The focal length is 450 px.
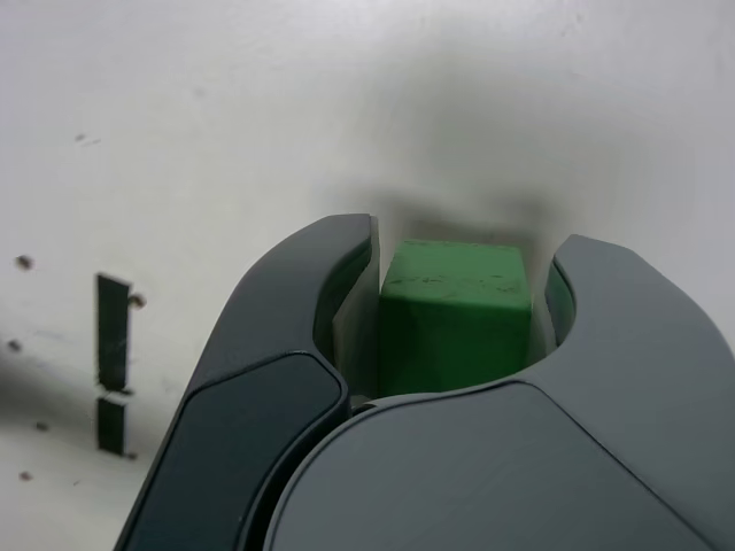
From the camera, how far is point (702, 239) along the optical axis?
163mm

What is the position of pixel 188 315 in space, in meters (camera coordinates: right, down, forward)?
(-0.087, 0.019, 0.221)

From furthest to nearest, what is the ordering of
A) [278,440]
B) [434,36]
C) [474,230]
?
[474,230] > [434,36] > [278,440]

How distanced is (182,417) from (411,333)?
0.203ft

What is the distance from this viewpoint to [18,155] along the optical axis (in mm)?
195

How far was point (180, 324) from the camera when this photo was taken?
0.23 m

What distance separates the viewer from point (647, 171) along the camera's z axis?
155 mm

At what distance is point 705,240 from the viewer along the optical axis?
0.16 meters

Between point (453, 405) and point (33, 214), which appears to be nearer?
point (453, 405)

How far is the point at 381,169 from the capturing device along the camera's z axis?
0.560 ft

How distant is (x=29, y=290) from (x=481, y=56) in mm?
243

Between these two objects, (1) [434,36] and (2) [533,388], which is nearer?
(2) [533,388]

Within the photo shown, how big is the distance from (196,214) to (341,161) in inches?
2.74

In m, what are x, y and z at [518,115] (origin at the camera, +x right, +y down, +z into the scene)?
(0.053, -0.055, 0.154)

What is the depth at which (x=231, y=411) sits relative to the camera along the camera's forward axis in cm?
6.8

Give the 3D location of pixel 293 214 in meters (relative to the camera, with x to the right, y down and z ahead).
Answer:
(-0.029, -0.026, 0.186)

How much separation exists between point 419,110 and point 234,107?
0.228ft

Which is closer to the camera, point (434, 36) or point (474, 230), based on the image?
point (434, 36)

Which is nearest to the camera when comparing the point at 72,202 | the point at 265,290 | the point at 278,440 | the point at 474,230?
the point at 278,440

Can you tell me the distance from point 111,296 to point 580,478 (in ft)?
0.75

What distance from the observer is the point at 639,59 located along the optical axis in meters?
0.14

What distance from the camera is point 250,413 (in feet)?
0.22

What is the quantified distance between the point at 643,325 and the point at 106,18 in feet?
0.63
